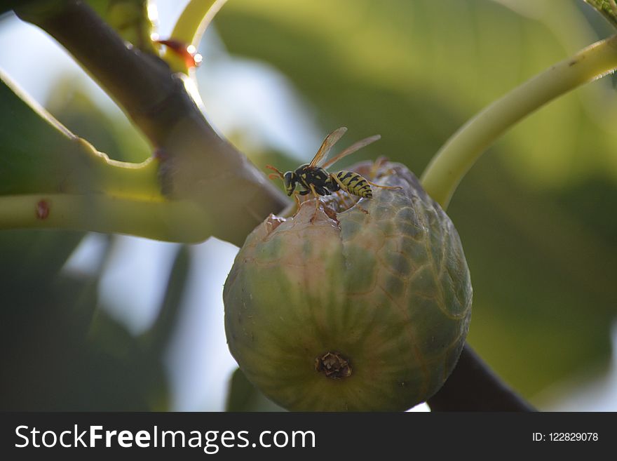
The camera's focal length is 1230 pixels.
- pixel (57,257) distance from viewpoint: 28.2 cm
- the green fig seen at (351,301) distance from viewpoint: 17.9 cm
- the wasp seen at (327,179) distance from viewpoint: 20.8 cm
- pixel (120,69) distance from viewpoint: 20.0 cm
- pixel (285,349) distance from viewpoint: 18.2 cm
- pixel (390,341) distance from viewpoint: 18.0 cm
